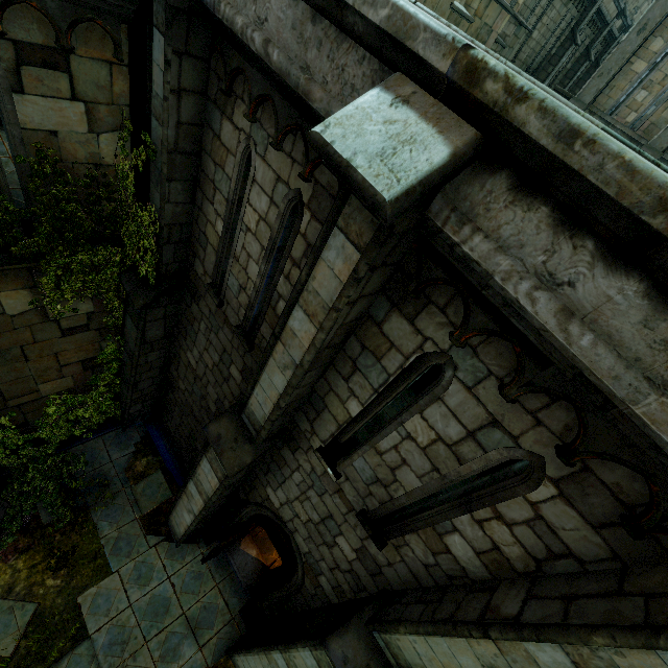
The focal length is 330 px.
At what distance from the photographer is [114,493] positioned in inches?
330

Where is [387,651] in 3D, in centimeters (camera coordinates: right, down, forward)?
(64, 376, 395)

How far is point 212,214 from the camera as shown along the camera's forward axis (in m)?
4.88

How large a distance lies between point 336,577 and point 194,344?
15.8 feet

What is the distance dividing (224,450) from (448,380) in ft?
11.9

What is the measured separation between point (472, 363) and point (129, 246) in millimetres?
5845

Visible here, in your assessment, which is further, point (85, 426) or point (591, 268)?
point (85, 426)

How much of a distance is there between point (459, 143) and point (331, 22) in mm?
1381

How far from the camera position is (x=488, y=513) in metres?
2.92

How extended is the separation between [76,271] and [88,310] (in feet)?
3.70

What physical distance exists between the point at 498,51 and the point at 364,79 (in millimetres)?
16217

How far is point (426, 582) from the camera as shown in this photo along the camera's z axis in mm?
3809

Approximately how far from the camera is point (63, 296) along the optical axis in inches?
234

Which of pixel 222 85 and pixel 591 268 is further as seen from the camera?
pixel 222 85

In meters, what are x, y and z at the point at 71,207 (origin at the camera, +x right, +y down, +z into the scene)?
(-3.83, -1.85, 4.88)

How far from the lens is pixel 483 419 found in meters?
2.71

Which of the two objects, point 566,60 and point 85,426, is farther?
point 566,60

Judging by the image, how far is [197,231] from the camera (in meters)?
5.38

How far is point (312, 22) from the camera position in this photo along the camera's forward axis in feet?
8.27

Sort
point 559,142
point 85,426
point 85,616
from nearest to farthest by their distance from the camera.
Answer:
point 559,142 → point 85,616 → point 85,426

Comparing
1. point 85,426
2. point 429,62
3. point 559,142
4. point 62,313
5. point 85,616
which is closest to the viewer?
point 559,142

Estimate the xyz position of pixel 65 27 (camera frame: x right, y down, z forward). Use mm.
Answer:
(-2930, -3339, 3641)

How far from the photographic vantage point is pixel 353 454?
4090mm
